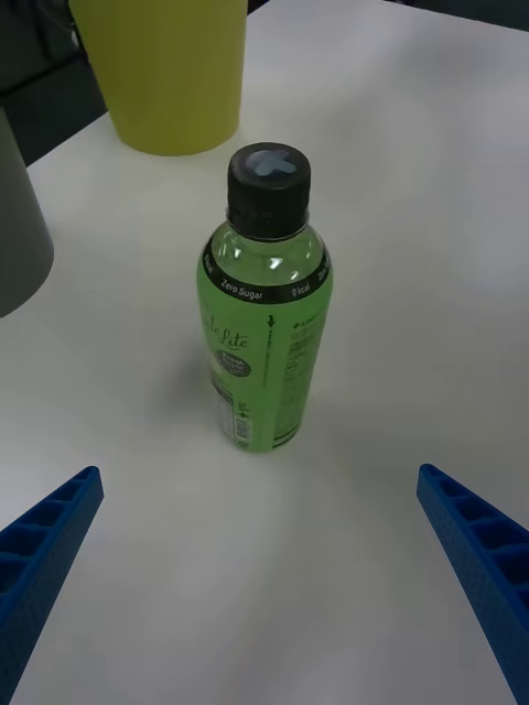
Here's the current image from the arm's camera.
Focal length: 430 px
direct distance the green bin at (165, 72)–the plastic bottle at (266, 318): 38 centimeters
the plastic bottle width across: 6 centimeters
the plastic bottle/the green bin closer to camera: the plastic bottle
